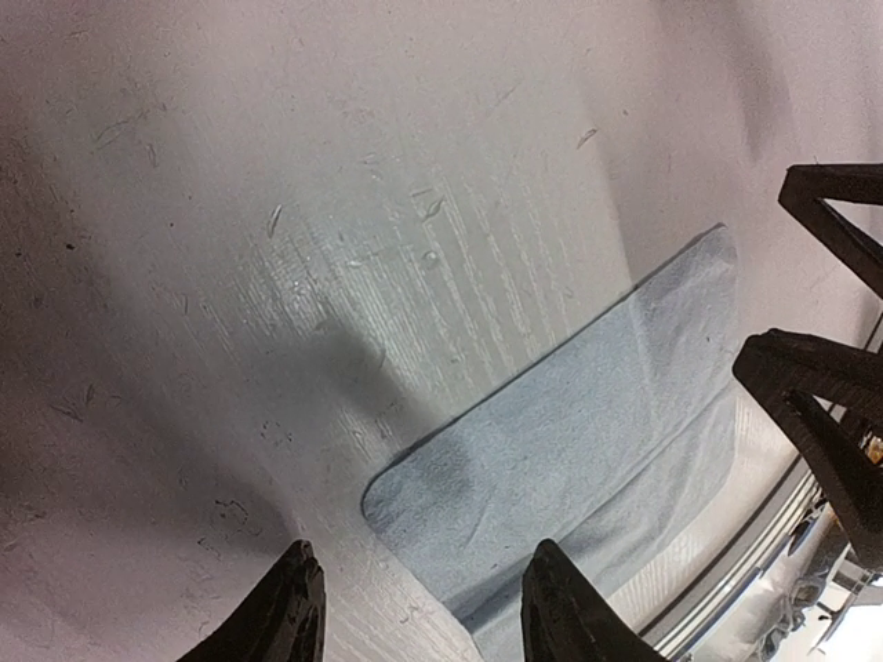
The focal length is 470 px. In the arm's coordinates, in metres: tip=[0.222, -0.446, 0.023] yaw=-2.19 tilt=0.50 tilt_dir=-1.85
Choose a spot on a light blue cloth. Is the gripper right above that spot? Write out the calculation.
Light blue cloth: pixel (599, 454)
Going straight down, the gripper lands at: (397, 529)
Offset right in the picture ≈ 0.064 m
Offset up in the picture ≈ 0.003 m
Picture right, in the arm's axes = (cos(yaw), sin(yaw)) = (cos(-2.19), sin(-2.19)) = (-0.580, -0.814)
Picture up, in the arm's axes = (-sin(yaw), cos(yaw)) = (0.814, -0.580)
Move = offset right · picture right + offset up · picture up = 0.064 · (-0.580, -0.814) + 0.003 · (0.814, -0.580) = (-0.035, -0.054) m
Goal = tip + move = (0.222, -0.446) + (-0.035, -0.054) = (0.187, -0.500) m
Distance to move = √((-0.035)² + (-0.054)²) = 0.064 m
Lined up (within 0.02 m)? 0.064 ≥ 0.02, so no
